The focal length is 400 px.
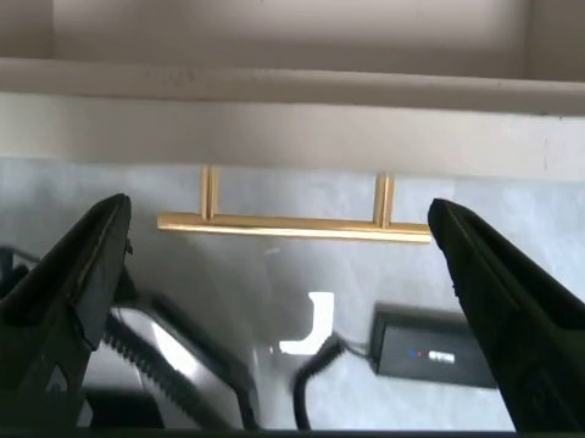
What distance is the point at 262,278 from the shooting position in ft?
2.38

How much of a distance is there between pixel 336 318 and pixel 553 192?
1.455 ft

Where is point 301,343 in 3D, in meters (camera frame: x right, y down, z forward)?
(0.015, 0.232, 0.752)

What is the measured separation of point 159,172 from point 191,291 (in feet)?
0.73

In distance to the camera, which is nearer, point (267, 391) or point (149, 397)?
point (149, 397)

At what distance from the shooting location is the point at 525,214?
2.495 ft

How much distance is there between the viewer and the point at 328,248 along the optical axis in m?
0.72

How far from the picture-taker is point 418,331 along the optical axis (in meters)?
0.73

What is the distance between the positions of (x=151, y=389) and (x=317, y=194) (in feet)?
1.39

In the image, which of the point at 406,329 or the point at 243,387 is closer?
the point at 243,387

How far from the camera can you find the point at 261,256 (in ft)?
2.35

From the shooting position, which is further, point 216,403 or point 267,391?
point 267,391

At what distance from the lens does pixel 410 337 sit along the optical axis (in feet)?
2.39

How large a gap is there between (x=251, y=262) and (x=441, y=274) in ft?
1.12

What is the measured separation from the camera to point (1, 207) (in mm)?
671

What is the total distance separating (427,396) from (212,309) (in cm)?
43.5

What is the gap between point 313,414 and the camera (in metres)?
0.78

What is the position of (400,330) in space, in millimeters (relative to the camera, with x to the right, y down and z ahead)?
(187, 196, 728)

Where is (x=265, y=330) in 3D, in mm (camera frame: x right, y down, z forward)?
(-52, 207, 742)

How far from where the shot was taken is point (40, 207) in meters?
0.68

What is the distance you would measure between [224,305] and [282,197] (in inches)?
8.83
